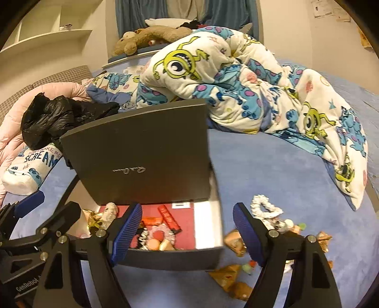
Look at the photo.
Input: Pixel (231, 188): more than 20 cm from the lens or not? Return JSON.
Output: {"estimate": true}
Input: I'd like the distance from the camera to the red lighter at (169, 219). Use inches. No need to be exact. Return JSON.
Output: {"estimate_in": 12}
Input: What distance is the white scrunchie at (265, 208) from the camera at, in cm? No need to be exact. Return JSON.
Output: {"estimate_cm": 29}
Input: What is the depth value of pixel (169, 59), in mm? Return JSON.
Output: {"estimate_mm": 464}
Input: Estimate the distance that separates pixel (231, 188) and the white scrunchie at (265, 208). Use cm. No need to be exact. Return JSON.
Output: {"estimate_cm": 11}
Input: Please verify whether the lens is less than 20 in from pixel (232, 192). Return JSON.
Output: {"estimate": true}
